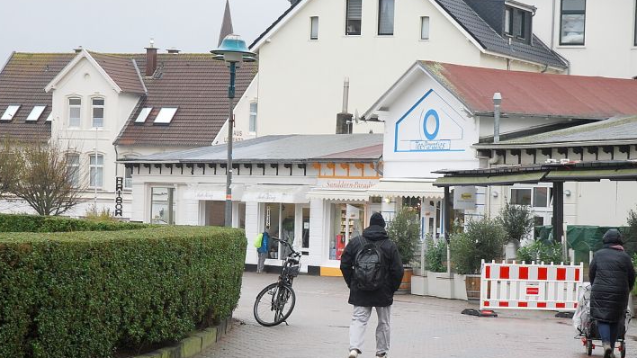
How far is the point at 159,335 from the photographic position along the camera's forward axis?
13.5 metres

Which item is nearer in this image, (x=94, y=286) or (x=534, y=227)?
(x=94, y=286)

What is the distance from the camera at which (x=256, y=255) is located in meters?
39.2

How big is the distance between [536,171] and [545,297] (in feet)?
11.7

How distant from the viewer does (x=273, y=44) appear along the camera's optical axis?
49431 mm

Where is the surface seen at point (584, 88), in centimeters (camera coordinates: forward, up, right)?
(3618, 270, 793)

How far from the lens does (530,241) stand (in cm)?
2852

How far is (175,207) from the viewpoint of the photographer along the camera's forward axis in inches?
1657

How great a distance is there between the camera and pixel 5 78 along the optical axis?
67470 millimetres

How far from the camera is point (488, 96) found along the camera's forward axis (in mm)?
32593

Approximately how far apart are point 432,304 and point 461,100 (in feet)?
27.1

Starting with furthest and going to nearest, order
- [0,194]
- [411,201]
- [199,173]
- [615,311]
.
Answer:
1. [0,194]
2. [199,173]
3. [411,201]
4. [615,311]

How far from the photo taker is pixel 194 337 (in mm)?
14701

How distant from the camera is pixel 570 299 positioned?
2262 cm

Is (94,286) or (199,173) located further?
(199,173)

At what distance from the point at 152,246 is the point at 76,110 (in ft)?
163

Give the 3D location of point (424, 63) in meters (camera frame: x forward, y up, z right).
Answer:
(32.76, 3.11, 2.85)

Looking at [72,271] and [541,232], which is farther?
[541,232]

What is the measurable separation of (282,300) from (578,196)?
13.9m

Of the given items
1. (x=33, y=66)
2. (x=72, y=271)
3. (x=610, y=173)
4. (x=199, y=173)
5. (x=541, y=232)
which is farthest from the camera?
(x=33, y=66)

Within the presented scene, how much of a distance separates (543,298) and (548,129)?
36.6 feet

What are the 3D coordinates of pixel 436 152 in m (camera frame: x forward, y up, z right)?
(33.00, 0.72, 3.21)

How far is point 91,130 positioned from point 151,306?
49081mm
